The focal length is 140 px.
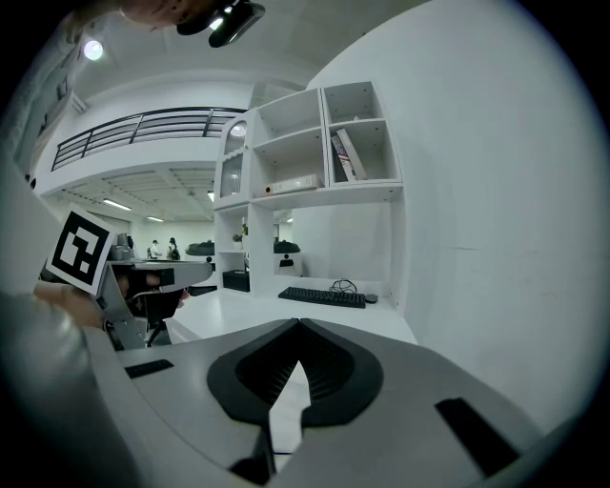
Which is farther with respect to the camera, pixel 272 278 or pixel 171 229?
pixel 171 229

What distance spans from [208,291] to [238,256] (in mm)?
616

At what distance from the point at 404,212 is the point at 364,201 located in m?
0.249

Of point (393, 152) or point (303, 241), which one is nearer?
point (393, 152)

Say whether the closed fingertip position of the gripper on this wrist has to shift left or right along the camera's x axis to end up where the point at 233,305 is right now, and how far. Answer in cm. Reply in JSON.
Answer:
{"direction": "left", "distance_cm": 31.5}

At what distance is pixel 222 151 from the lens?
2.539 feet

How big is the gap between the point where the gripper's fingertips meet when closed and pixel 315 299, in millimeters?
611

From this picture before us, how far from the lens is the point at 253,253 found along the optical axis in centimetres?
74.0

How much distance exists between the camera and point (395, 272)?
607 millimetres

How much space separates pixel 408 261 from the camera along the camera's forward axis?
473 millimetres

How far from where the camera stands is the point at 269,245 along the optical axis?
880 millimetres

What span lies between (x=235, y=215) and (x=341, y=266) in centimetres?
93.1

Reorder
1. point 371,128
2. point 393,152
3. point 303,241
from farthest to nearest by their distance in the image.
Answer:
point 303,241
point 371,128
point 393,152

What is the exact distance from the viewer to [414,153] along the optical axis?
0.553m

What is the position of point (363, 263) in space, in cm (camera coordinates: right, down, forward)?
(46.0, 10.5, 101.2)

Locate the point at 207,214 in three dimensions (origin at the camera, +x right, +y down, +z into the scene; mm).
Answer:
(-3035, -1116, 4129)

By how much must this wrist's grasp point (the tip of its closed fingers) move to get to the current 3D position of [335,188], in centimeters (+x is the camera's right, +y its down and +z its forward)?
(14.5, -30.2, 44.7)

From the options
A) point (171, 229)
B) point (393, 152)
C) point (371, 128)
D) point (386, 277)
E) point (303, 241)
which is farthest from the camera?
point (171, 229)

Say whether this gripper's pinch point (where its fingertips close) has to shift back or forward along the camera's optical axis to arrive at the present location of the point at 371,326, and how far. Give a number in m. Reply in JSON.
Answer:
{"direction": "forward", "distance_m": 0.341}

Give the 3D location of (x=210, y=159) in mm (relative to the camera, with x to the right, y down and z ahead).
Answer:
(-1472, -1454, 1886)

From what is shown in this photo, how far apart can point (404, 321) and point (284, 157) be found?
1.040 m

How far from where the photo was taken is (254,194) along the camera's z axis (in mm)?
731

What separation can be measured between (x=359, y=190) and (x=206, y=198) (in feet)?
14.003

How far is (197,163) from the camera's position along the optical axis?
1892mm

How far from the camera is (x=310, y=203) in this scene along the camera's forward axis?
2.483ft

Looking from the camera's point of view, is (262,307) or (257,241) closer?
(262,307)

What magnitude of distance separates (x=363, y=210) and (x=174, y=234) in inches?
218.75
